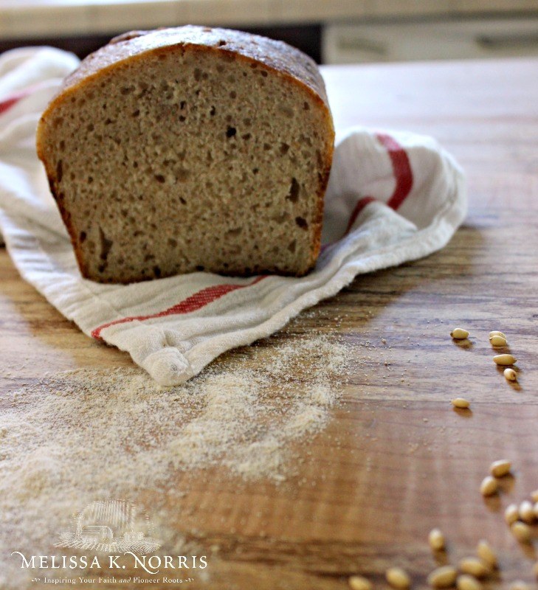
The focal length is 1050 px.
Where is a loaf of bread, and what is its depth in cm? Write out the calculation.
Position in the image: (190, 156)
Endpoints: (43, 161), (331, 150)
Span in the image = √((331 − 43)² + (161 − 150)²) = 288 px
Physical span ≈ 11.3 cm
Depth = focal length × physical span ÷ span in the image = 1050 × 11.3 ÷ 288 = 41.2 cm
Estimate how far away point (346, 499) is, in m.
0.33
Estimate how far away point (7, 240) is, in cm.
46.1
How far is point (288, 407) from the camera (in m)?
0.36
